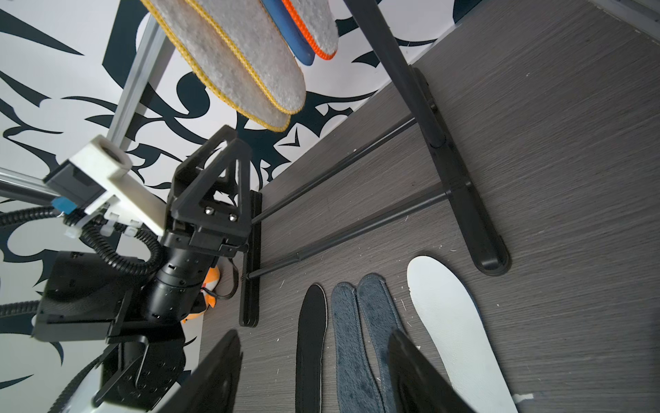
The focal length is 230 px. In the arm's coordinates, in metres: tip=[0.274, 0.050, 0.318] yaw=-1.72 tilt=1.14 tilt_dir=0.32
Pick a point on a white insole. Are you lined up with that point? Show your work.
White insole: pixel (443, 303)
Going straight down, the gripper lands at: (488, 341)
Error right in the image ≈ -0.041 m
Error up in the image ≈ 0.042 m
Image right, in the arm's axes = (cos(yaw), sin(yaw)) = (cos(-1.72), sin(-1.72)) = (-0.149, -0.989)
Image up, in the arm's axes = (-sin(yaw), cos(yaw)) = (0.989, -0.149)
Move = error right × image right + error up × image up = -0.041 × (-0.149, -0.989) + 0.042 × (0.989, -0.149) = (0.048, 0.034) m
Target = tip + move = (0.274, 0.050) + (0.048, 0.034) = (0.322, 0.084) m
Length of the move = √(0.048² + 0.034²) = 0.059 m
Lined up (within 0.02 m)? 0.059 ≥ 0.02, so no
